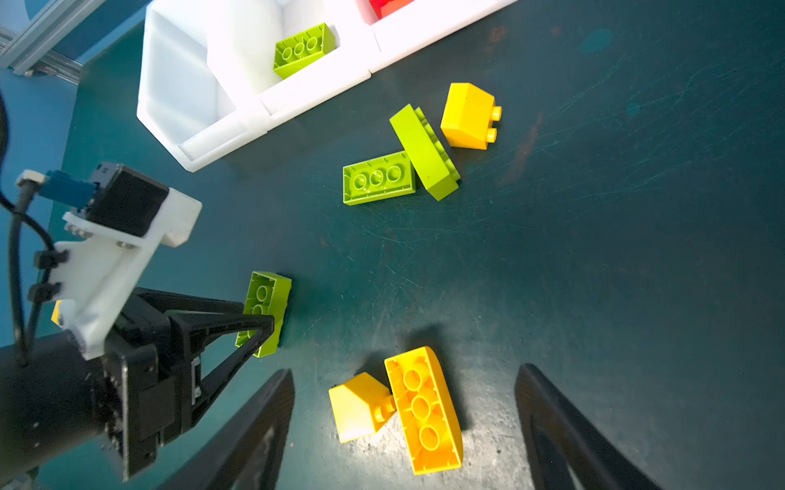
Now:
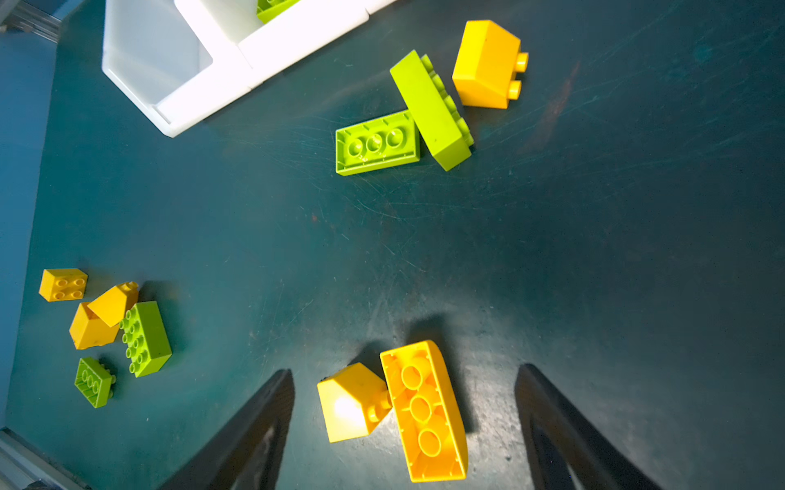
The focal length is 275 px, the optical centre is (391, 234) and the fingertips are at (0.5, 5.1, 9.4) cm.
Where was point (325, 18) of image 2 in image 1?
[334, 76]
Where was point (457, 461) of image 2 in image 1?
[454, 451]
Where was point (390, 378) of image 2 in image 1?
[394, 382]
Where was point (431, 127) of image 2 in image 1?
[424, 165]
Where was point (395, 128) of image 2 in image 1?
[394, 165]
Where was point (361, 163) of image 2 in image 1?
[365, 194]
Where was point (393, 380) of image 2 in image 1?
[396, 383]
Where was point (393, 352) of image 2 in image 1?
[395, 358]
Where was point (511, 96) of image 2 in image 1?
[489, 140]
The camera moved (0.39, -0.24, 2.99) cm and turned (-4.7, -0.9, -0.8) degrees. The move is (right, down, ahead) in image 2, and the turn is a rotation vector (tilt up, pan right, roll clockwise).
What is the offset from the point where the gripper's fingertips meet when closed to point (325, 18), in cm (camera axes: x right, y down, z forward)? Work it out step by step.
Match in image 1: (334, 76)
Lens distortion: small
Corrected for the turn = (334, 76) rotated by (4.7, 0.9, 0.8) degrees = (338, 44)
Shift in y = 44 - 18 = 26 px
Pixels from centre = 44 - 234 = -190 px
Depth = (focal length * move down - pixels from centre * move ahead) / shift = (275 * (-0.24) - (-190) * 2.99) / 26 = (-66 - (-568.1)) / 26 = 502.1 / 26 = 19.3 cm
Right of the camera ~ -4.6 cm
Down from the camera ~ -14.2 cm
Offset = (right, down, depth) - fingertips = (-4.6, -14.2, 19.3) - (0.5, 5.1, 9.4) = (-5.1, -19.3, 9.9) cm
Between the fingers? no
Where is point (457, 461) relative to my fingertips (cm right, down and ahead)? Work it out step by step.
Match in image 1: (454, 451)
Lens distortion: small
Corrected for the turn = (454, 451) rotated by (4.7, 0.9, 0.8) degrees = (452, 418)
Shift in y = 418 - 461 = -43 px
Pixels from centre = 418 - 234 = 184 px
Depth = (focal length * move down - pixels from centre * move ahead) / shift = (275 * (-0.24) - 184 * 2.99) / (-43) = (-66 - 550.16) / (-43) = -616.16 / (-43) = 14.3 cm
Right of the camera ~ 3.4 cm
Down from the camera ~ 11.0 cm
Offset = (right, down, depth) - fingertips = (3.4, 11.0, 14.3) - (0.5, 5.1, 9.4) = (2.9, 5.9, 4.9) cm
Between the fingers? no
